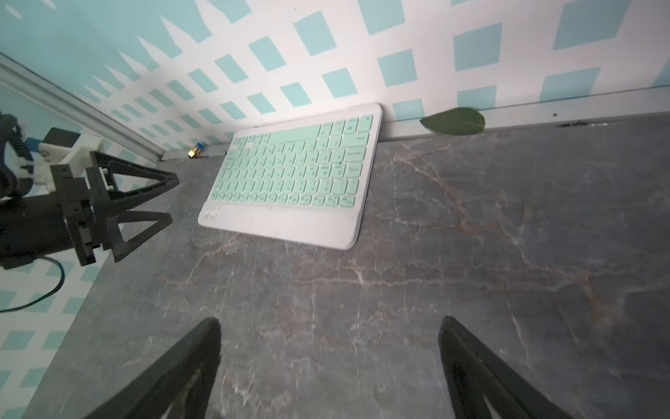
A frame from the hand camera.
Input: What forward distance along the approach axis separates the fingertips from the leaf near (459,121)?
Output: ~17.0 centimetres.
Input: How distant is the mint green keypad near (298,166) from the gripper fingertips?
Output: ~21.5 centimetres.
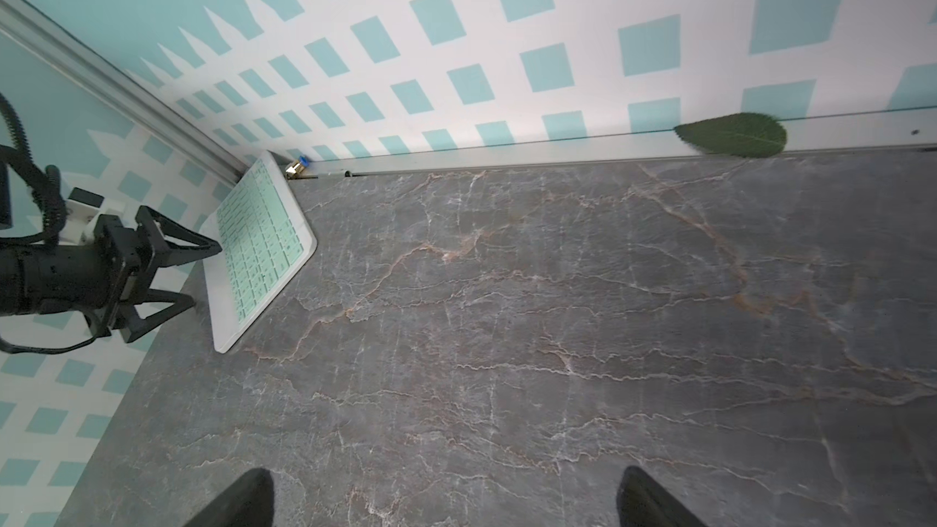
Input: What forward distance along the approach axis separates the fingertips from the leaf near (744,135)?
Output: ~17.2 centimetres.
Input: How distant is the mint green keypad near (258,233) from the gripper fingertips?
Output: ~42.5 centimetres.
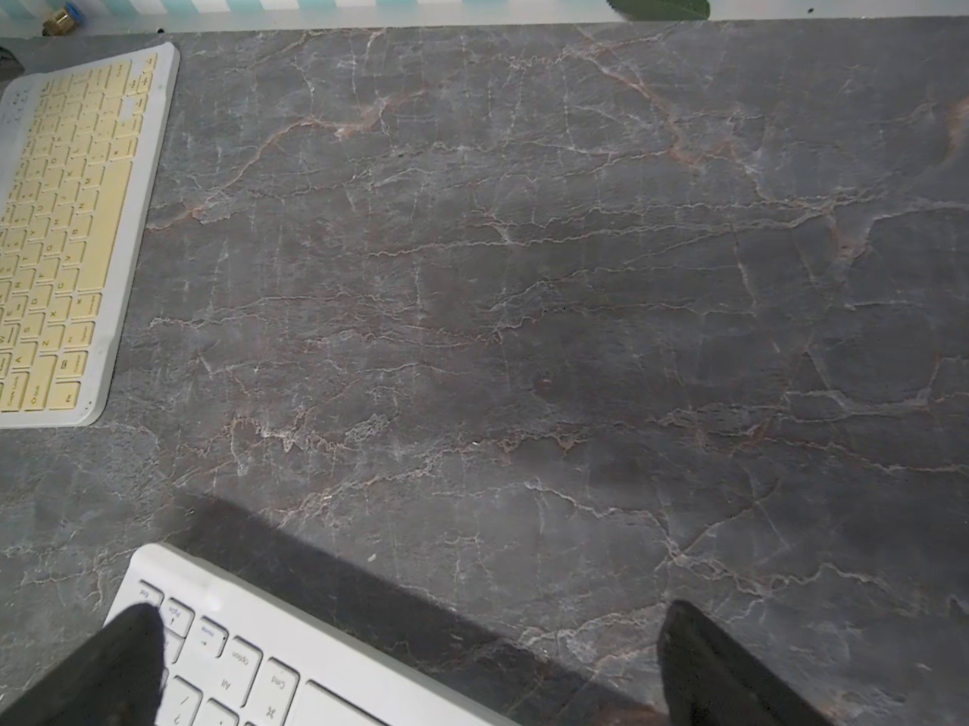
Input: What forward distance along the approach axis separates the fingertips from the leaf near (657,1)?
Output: ~28.0 centimetres.
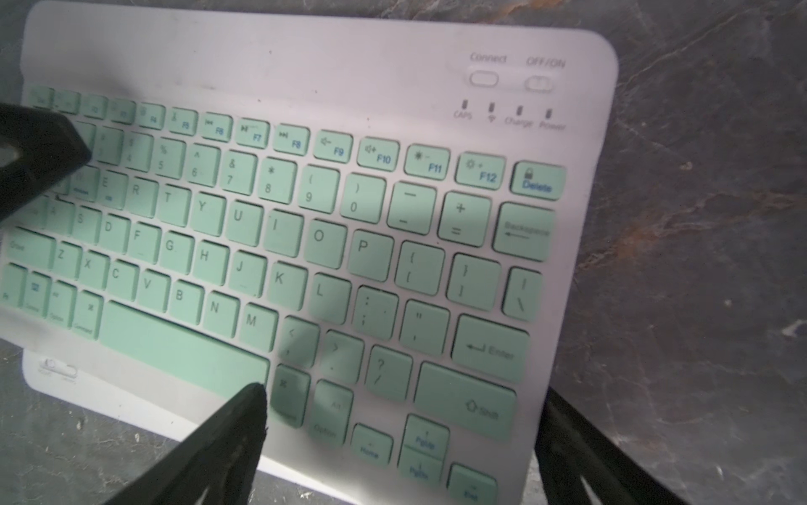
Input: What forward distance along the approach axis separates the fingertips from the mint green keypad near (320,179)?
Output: ~3.9 centimetres.
